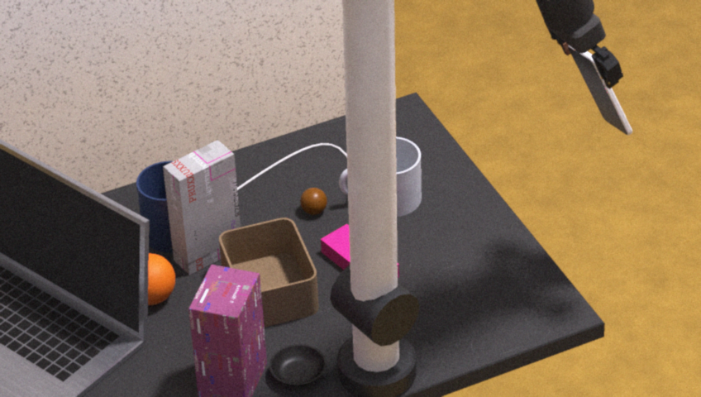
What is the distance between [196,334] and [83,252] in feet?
0.834

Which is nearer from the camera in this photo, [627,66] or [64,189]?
[64,189]

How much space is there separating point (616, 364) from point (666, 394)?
11.8 cm

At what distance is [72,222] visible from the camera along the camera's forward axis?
10.060 ft

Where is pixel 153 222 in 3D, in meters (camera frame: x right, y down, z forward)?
(-0.284, 0.034, 3.194)

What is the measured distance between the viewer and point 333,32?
365.1 cm

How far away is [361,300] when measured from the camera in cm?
290.0

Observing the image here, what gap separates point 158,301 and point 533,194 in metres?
1.537

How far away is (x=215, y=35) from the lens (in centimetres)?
354.7

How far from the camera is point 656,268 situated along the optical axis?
4328 millimetres

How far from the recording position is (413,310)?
2926mm

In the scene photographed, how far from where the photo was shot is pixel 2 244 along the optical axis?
3.196 meters

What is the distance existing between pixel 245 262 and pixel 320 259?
0.108 metres

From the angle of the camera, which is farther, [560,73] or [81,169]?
[560,73]

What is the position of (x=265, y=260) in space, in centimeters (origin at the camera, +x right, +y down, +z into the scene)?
(-12.2, 9.0, 320.1)

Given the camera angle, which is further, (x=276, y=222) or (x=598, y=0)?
(x=598, y=0)

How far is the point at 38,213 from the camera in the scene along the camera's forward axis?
310.9 cm

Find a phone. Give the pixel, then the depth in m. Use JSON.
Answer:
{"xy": [601, 92], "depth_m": 2.994}

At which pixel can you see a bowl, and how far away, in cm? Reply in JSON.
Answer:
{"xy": [298, 365], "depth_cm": 303.7}
